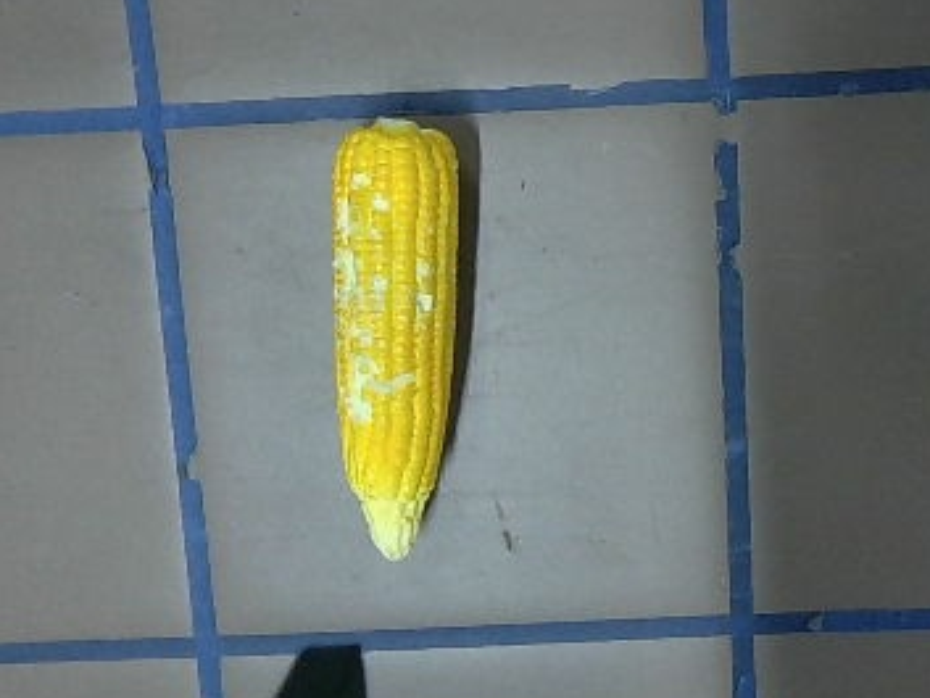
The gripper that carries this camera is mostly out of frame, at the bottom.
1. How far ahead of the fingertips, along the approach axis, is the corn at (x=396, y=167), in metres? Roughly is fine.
Looks like 0.31 m.
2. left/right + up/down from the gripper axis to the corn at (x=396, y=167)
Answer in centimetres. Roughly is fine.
It's 11 cm left and 5 cm up in the gripper's frame.
